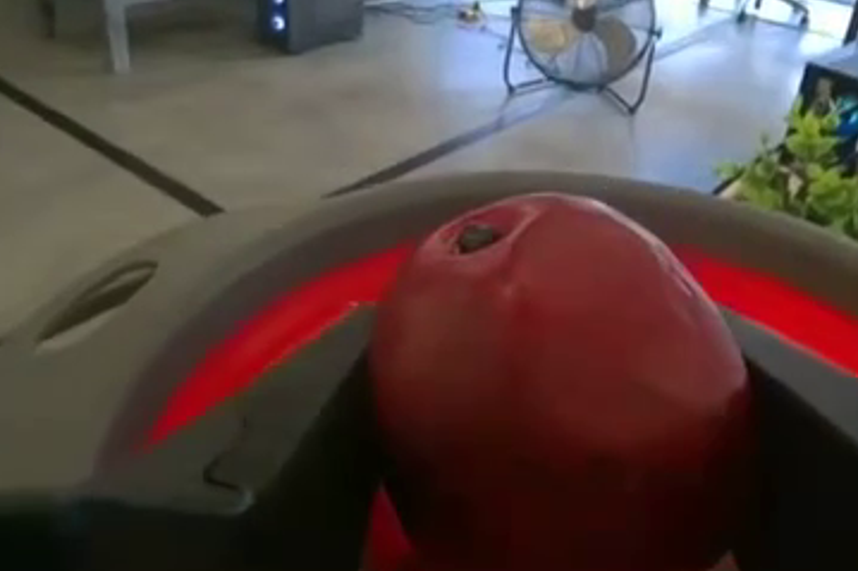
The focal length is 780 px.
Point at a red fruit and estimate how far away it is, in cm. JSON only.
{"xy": [560, 383], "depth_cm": 7.5}
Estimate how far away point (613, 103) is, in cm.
307.2
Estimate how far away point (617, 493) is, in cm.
7.4
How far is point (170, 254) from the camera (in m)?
0.178
